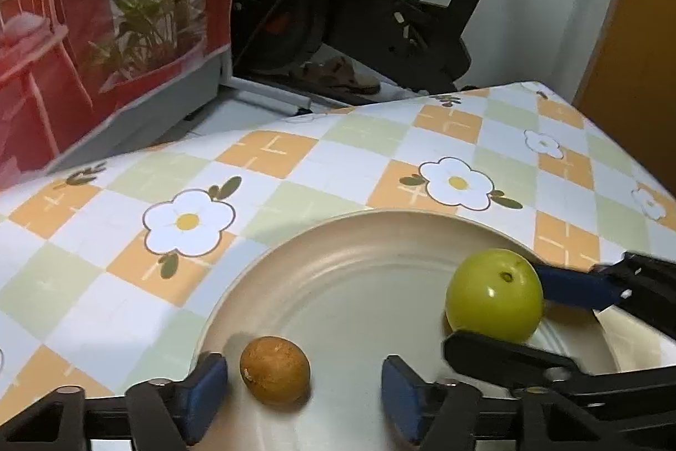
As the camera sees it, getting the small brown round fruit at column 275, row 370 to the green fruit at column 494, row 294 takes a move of 9 centimetres to the right, 3 centimetres up and 1 centimetre forward.
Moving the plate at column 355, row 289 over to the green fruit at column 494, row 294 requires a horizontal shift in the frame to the right.
